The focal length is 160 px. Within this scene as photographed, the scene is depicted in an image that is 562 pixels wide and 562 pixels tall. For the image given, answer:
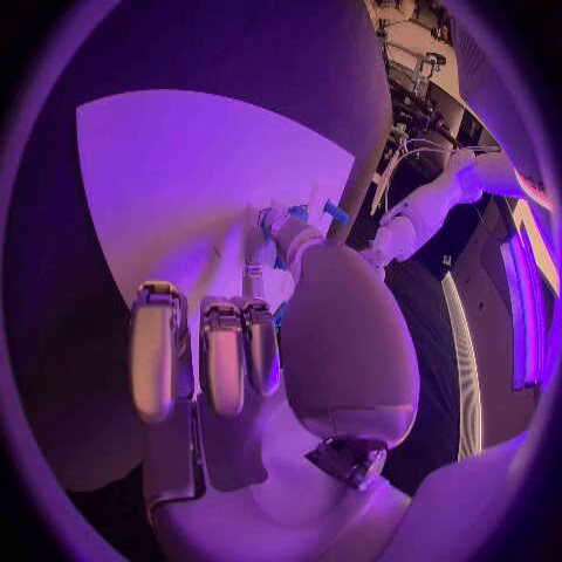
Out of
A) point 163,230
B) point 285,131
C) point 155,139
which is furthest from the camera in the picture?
point 285,131

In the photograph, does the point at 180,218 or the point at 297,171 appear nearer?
the point at 180,218

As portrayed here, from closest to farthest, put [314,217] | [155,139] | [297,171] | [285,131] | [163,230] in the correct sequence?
[155,139], [163,230], [285,131], [297,171], [314,217]

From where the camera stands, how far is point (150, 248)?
8.1cm

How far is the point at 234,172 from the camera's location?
4.18 inches

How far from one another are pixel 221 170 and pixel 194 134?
0.030 meters

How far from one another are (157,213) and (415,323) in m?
1.798

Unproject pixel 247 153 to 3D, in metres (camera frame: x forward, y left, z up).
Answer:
(0.106, 0.023, 0.078)

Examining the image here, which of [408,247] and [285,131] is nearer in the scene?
[285,131]

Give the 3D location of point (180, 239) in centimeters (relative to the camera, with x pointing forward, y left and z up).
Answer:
(9.8, 6.8, 2.3)

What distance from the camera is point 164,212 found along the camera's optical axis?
0.079 m

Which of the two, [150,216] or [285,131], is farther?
[285,131]

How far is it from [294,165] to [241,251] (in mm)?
94

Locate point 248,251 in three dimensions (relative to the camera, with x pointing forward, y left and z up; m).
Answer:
(0.168, 0.031, 0.025)

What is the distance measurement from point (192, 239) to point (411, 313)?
1.804 meters

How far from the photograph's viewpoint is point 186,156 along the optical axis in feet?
0.240

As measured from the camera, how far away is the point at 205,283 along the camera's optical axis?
0.457ft

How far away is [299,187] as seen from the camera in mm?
182

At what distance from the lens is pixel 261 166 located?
0.403 feet

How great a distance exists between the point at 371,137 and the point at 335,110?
0.258 metres

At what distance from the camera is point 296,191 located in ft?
0.597

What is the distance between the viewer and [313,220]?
261 mm

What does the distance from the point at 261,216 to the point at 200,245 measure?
0.065 meters
